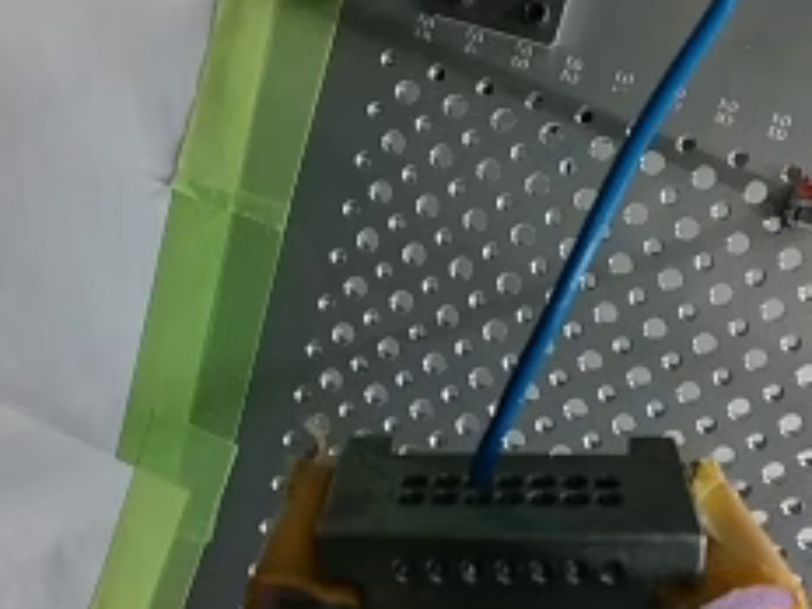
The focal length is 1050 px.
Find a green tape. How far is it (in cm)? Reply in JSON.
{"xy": [274, 19], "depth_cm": 41.7}
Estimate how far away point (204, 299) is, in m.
0.44
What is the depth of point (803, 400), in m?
0.40
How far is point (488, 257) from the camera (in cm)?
41.6
